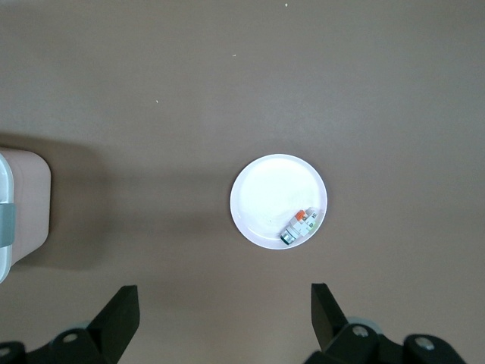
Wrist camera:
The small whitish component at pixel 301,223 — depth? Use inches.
21.4
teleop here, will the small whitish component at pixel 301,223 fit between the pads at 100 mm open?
yes
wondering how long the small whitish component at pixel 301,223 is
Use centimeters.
8.8
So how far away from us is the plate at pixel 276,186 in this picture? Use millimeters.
565
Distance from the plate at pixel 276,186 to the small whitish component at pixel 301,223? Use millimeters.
84
